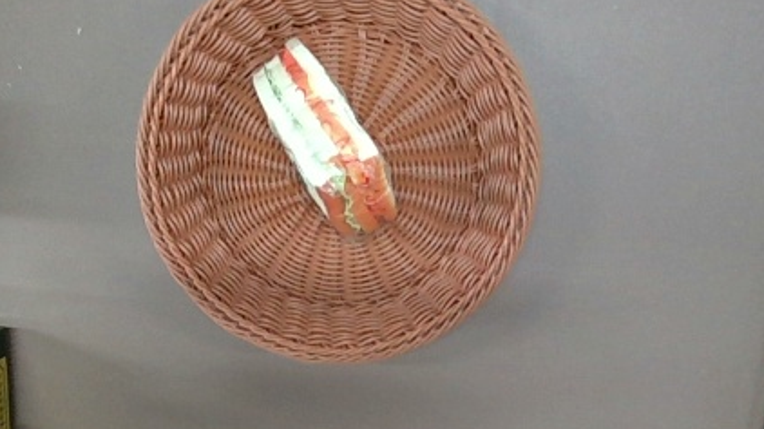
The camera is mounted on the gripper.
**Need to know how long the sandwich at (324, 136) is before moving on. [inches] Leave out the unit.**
5.8

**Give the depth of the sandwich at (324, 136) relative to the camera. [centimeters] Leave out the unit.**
45.4

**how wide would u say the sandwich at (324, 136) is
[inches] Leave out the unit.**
1.9

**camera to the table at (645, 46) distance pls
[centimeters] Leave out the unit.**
53.5

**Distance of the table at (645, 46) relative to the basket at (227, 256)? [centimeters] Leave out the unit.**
36.5

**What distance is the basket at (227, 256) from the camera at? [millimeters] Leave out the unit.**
569

